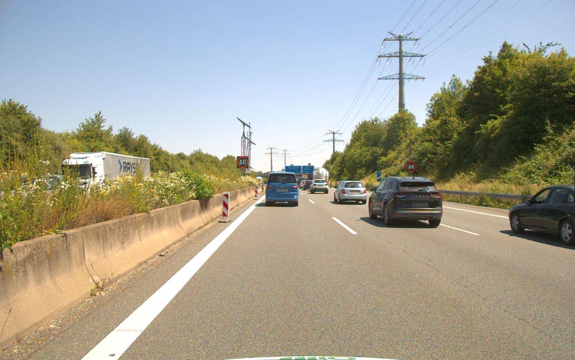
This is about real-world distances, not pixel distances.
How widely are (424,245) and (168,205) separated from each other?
627 centimetres

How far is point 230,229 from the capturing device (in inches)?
570

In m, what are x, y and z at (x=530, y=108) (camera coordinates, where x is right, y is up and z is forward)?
(18.93, 5.15, 38.34)

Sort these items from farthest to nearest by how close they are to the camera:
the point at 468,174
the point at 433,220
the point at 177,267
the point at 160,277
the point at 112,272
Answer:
1. the point at 468,174
2. the point at 433,220
3. the point at 177,267
4. the point at 160,277
5. the point at 112,272

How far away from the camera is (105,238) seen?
7.18 meters

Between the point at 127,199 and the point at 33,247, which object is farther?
the point at 127,199

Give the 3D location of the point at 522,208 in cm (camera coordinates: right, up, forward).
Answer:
(669, -88, 1408)

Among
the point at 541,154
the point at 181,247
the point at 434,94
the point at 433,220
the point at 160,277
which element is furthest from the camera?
the point at 434,94

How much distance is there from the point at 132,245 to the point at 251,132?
146ft

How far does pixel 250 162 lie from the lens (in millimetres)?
52620

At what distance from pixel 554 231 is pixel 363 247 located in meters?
5.40

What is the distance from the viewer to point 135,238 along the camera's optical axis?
8543 mm

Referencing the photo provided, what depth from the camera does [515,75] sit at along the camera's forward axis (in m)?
40.0

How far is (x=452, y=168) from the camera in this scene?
49.7 meters

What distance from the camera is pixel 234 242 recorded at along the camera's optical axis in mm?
11526

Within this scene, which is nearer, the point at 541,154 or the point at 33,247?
the point at 33,247

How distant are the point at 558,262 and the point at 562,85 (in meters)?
32.2

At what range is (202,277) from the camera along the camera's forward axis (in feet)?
24.3

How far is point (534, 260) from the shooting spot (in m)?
9.30

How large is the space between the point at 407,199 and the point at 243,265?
324 inches

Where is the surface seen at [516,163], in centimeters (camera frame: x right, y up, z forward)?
(1700, 98, 3660)

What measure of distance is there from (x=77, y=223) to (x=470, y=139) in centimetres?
4784

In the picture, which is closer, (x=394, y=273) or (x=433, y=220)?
(x=394, y=273)
